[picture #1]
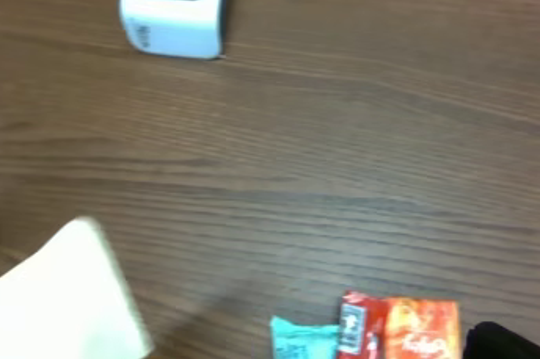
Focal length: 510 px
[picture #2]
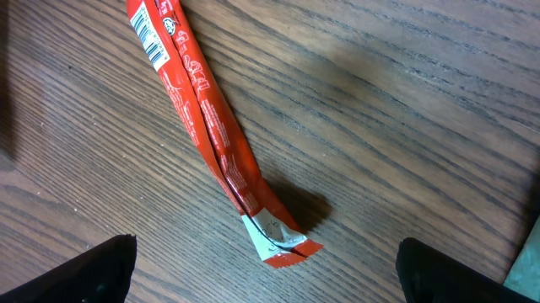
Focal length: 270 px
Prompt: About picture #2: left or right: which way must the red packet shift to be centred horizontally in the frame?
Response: right

